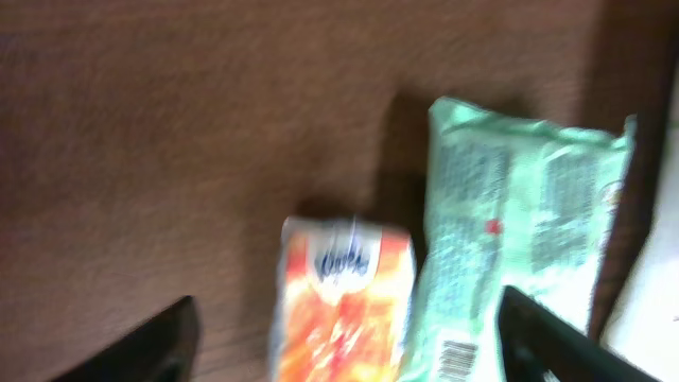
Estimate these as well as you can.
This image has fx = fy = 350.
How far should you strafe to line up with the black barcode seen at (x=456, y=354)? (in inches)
1.8 inches to the right, approximately.
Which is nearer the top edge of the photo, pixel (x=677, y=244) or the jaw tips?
Pixel (x=677, y=244) is nearer the top of the photo than the jaw tips.
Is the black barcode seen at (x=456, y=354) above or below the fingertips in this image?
The black barcode seen at (x=456, y=354) appears below the fingertips in the image.
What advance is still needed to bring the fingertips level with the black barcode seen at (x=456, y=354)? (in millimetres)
It's 22 millimetres.
